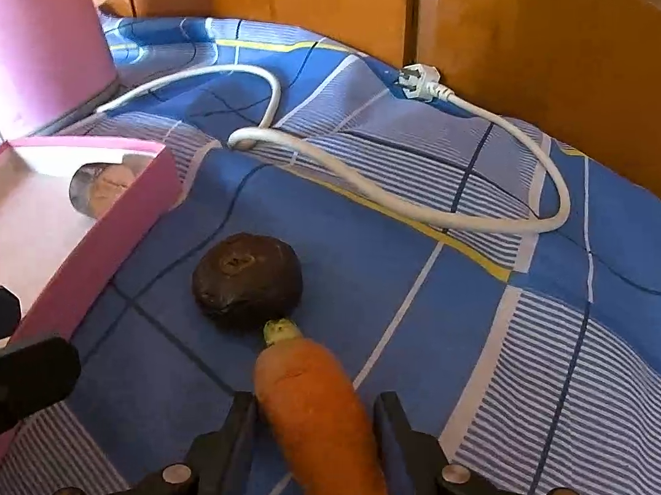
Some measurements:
Treating the image as a 2D array with row 0 at the bottom, is the dark round fruit near (248, 280) in a lower-numbered row than the carrot?
(A) no (B) yes
-> (A) no
If this image were projected onto a see-through screen, is the blue checked cloth near (569, 340) on the left or right for viewers behind the screen?
(A) right (B) left
-> (B) left
In a Cartesian frame with y pointing up over the image, would subtracting the y of the dark round fruit near (248, 280) from the y of the carrot give a positive or negative number?
(A) negative (B) positive
-> (A) negative
Suppose a robot must pull the blue checked cloth near (569, 340), not push it, so it lines up with the image centre. Which side of the blue checked cloth near (569, 340) should the gripper hold, right or left?
(A) left (B) right
-> (A) left
